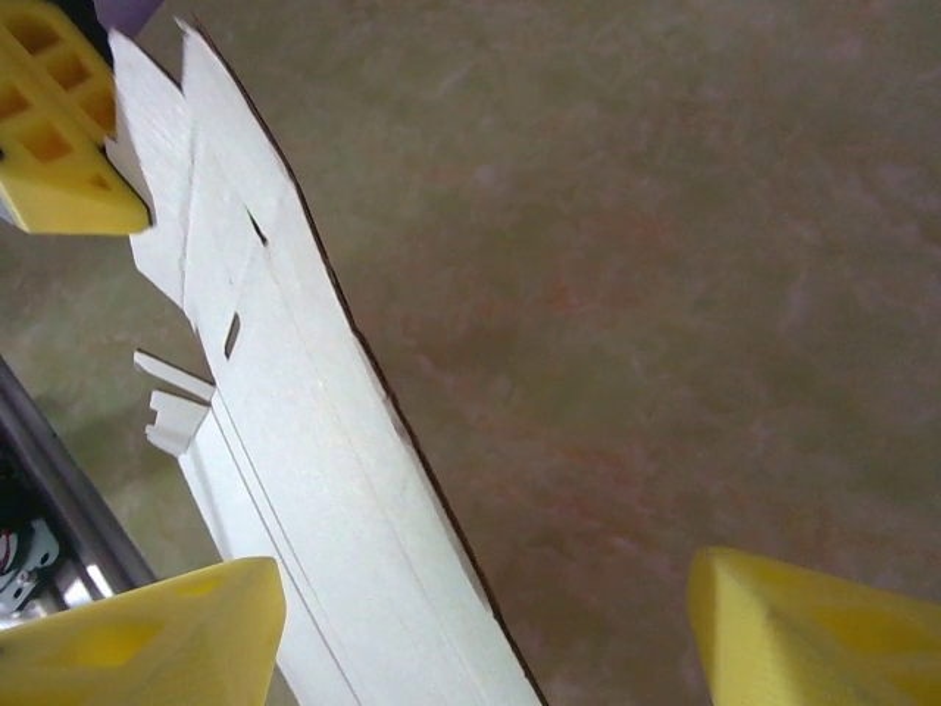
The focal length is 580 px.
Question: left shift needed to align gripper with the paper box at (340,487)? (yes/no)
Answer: yes

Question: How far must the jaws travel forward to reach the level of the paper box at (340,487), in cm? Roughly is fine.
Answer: 4 cm

